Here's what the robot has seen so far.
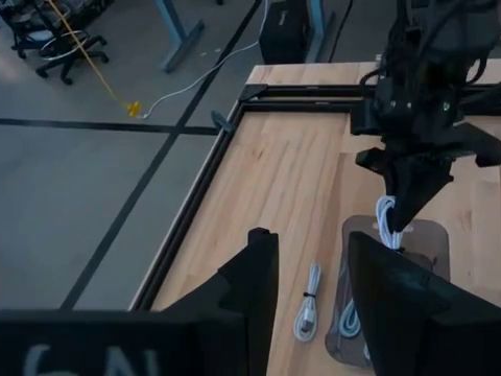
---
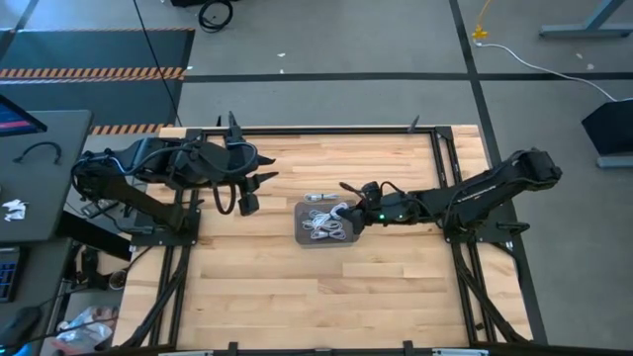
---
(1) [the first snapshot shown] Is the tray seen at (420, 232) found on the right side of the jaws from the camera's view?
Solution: yep
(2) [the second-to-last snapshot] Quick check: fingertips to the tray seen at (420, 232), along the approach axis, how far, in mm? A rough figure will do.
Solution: 326 millimetres
